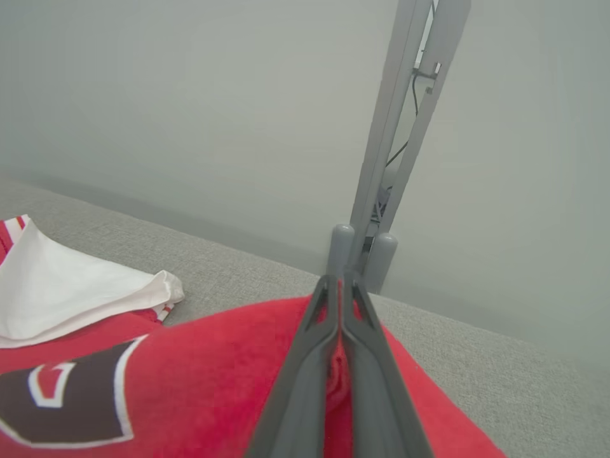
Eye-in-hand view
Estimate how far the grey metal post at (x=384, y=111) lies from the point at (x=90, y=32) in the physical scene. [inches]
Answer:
~17.2in.
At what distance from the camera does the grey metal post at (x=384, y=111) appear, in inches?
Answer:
~16.1in.
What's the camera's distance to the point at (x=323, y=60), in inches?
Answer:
~15.9in.
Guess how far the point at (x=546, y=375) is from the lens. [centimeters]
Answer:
~21.2cm.
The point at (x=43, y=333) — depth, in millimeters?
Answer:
~192mm.
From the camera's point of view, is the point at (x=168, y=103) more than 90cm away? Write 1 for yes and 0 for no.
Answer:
0
